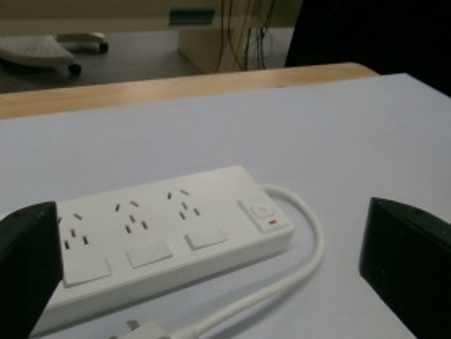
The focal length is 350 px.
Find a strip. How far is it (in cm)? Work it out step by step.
Pixel: (171, 237)
Opposite edges: (131, 187), (167, 291)
Size in the image = sqrt((167 - 131)^2 + (291 - 187)^2) = 110 px
True size ≈ 8.8 cm
Depth = focal length * true size / size in the image = 350 * 8.8 / 110 = 28.0 cm
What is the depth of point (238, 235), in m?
0.266
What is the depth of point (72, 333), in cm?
22.1
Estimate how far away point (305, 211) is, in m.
0.325
